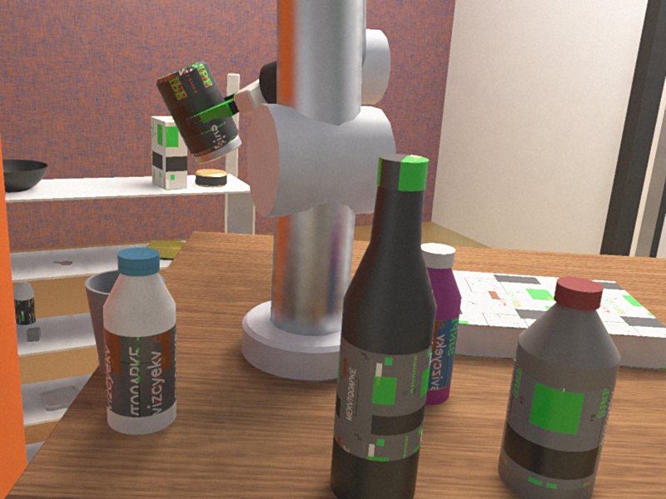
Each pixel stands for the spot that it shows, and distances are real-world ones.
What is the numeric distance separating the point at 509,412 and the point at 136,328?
27.3cm

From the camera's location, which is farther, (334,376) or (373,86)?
(373,86)

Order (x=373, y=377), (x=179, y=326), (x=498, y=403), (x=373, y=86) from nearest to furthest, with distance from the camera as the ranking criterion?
(x=373, y=377), (x=498, y=403), (x=179, y=326), (x=373, y=86)

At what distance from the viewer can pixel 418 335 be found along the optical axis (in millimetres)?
408

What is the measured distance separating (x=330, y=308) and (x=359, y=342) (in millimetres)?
205

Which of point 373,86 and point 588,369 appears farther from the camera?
point 373,86

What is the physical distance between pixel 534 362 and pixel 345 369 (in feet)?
0.415

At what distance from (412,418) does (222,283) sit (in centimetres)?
45.5

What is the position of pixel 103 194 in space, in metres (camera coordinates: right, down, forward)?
(-0.554, -0.134, 1.609)

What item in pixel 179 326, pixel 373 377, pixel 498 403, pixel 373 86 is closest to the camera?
pixel 373 377

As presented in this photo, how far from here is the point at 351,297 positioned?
41.5 centimetres

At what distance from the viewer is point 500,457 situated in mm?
487

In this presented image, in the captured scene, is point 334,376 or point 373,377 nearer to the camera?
point 373,377

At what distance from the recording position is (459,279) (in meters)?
0.800

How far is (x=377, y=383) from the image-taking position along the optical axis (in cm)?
41.3

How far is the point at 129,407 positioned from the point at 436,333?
0.824 ft

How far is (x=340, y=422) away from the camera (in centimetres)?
43.8

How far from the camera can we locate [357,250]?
1.005 metres

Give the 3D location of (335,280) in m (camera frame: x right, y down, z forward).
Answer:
(0.002, 0.029, 0.609)

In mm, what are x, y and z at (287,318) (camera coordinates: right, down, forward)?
(-42, 64, 617)

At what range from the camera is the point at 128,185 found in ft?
5.652

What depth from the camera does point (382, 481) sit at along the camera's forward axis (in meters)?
0.433
